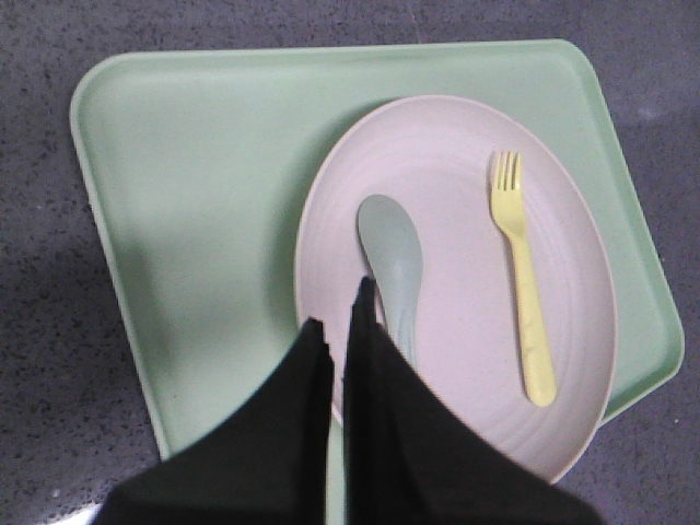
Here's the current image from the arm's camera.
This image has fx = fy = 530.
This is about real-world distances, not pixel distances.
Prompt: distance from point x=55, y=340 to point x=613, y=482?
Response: They're about 351 mm apart.

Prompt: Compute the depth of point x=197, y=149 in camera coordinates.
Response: Point x=197, y=149 sits about 260 mm away.

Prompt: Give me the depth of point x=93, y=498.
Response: Depth: 215 mm.

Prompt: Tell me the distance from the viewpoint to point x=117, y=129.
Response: Maybe 242 mm.

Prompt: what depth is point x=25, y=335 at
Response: 214 mm, roughly.

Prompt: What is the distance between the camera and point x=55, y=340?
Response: Around 218 mm.

